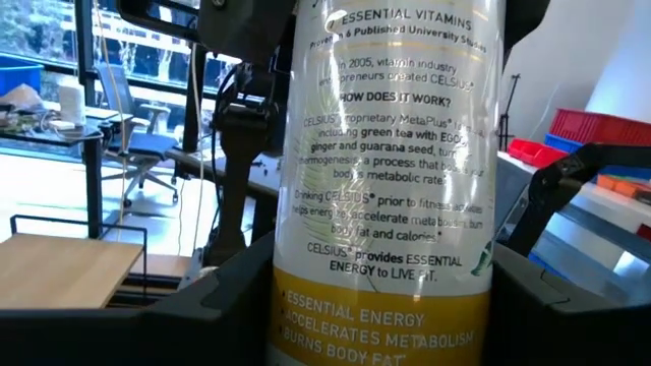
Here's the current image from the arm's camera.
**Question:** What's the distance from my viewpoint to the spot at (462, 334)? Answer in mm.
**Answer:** about 66 millimeters

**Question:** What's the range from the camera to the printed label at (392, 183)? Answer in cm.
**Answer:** about 6.6 centimeters

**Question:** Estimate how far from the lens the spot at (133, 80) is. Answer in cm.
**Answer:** about 293.5 centimeters

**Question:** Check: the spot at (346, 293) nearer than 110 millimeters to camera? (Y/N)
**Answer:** Y

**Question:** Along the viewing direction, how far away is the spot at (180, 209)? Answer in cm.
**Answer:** about 264.5 centimeters

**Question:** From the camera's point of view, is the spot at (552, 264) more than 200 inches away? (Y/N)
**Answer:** N

